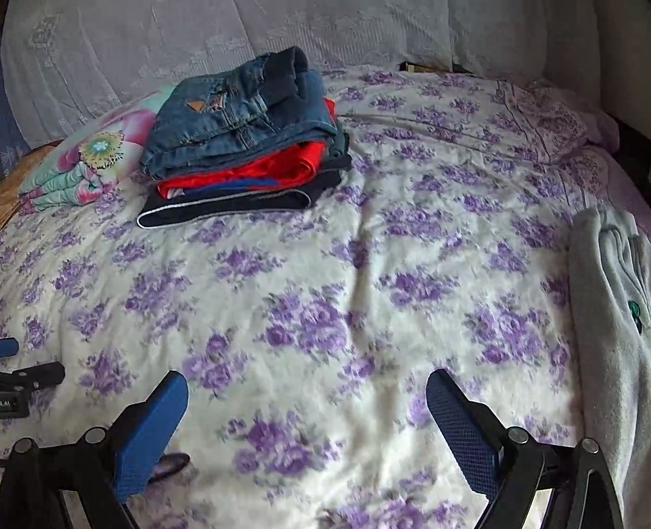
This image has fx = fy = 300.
the spot at (158,495) vs the folded floral blanket located at (89,164) nearer: the spot at (158,495)
direct distance the bedspread located at (355,270)–the folded floral blanket located at (89,164): 18.8 in
est. distance the spot at (448,98) to the spot at (103,122): 29.7 in
the spot at (457,256) range from camera: 10.5 in
viewer distance to the spot at (168,317): 8.8 in
estimated 3D distance, the spot at (457,256) to the spot at (158,495): 12.2 in
